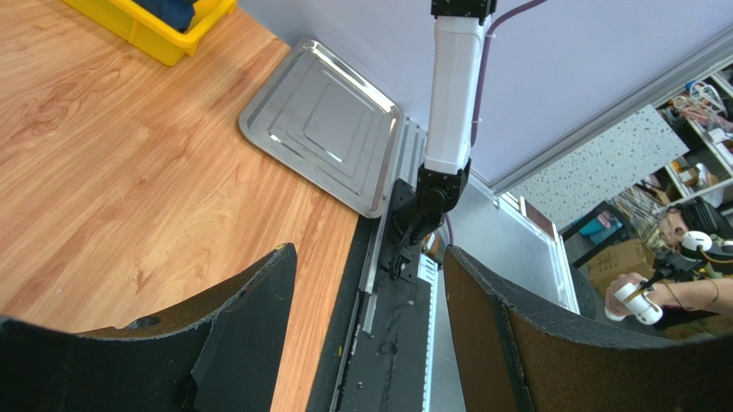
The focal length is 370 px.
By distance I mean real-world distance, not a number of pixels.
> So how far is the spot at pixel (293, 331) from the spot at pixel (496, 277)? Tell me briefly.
Somewhere around 35.6 cm.
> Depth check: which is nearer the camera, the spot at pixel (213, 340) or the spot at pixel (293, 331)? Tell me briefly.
The spot at pixel (213, 340), by the look of it.
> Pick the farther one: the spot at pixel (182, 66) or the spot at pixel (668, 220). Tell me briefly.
The spot at pixel (668, 220) is the farther one.
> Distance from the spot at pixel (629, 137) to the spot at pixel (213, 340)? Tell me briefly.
The distance is about 273.8 cm.
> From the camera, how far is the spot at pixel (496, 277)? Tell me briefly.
10.9 cm from the camera.
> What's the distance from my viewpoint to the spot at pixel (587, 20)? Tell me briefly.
Its depth is about 64.5 cm.
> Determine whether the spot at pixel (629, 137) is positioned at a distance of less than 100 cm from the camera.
Nope.
